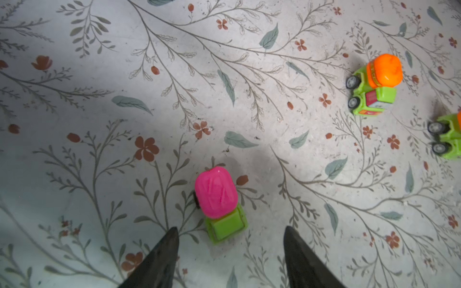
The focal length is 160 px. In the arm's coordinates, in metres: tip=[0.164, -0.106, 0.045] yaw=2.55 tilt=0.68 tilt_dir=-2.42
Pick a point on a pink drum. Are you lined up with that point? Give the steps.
Pink drum: pixel (219, 199)
Spot straight below the gripper: (226, 231)
Error right in the picture ≈ -0.006 m
Error up in the picture ≈ 0.019 m
Picture right, in the arm's axes = (cos(yaw), sin(yaw)) = (cos(2.55), sin(2.55)) = (-0.830, 0.558)
Picture up, in the arm's axes = (-sin(yaw), cos(yaw)) = (-0.558, -0.830)
Move = error right * picture right + error up * picture up = -0.006 * (-0.830, 0.558) + 0.019 * (-0.558, -0.830) = (-0.006, -0.019) m
Target = tip + move = (0.164, -0.106) + (-0.006, -0.019) = (0.158, -0.125) m
Distance to move = sqrt((-0.006)^2 + (-0.019)^2) = 0.01992 m
Lined up (within 0.02 m)? 0.01992 < 0.02, so yes
